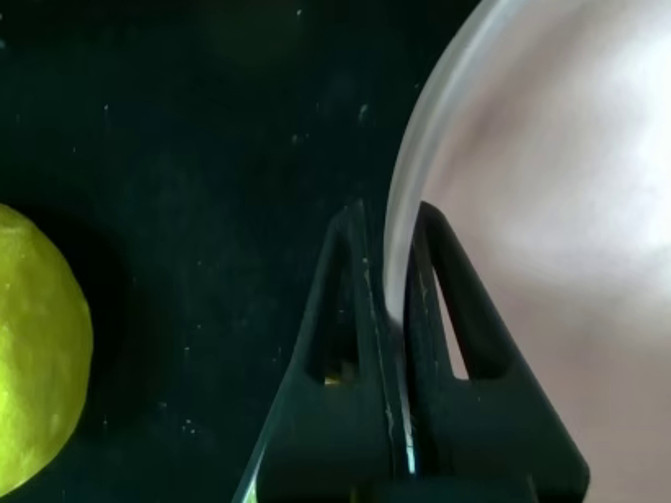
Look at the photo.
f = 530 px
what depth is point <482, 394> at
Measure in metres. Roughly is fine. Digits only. 0.07
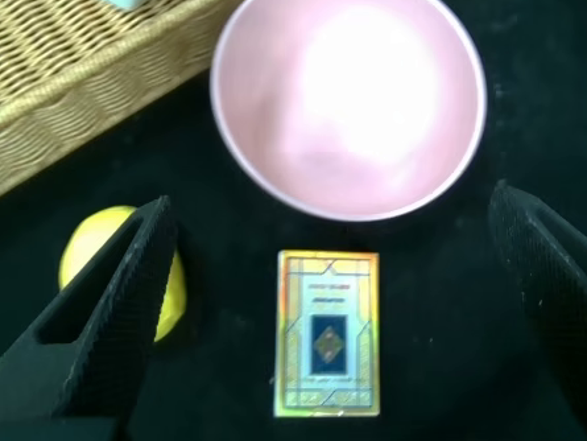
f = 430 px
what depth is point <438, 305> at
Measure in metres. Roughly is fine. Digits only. 0.28
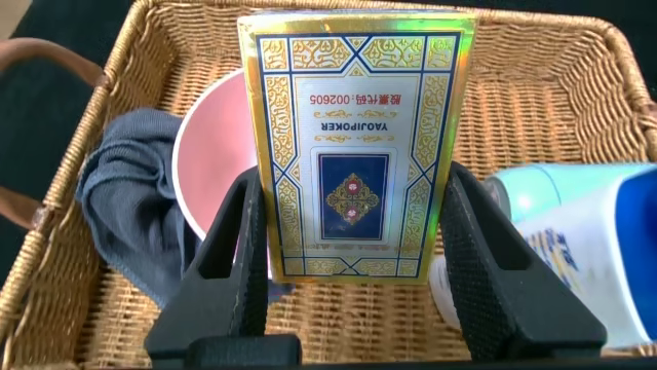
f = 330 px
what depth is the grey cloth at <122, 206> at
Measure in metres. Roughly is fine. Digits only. 0.20
